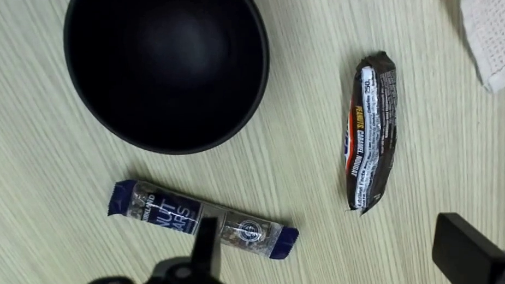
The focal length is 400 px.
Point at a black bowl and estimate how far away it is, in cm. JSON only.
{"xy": [167, 70], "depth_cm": 28.5}
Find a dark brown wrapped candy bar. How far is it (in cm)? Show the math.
Position in the image: (374, 136)
Edges: (364, 214), (377, 52)
Span in pixels = √((377 − 364)² + (214 − 52)²) = 163 px
Actual span ≈ 12.7 cm
Distance = focal length × actual span ÷ span in pixels = 400 × 12.7 ÷ 163 = 31.2 cm
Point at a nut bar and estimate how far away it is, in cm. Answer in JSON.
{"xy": [251, 234], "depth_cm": 34.4}
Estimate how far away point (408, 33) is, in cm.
28.6
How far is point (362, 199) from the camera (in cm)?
32.1
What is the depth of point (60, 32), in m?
0.29
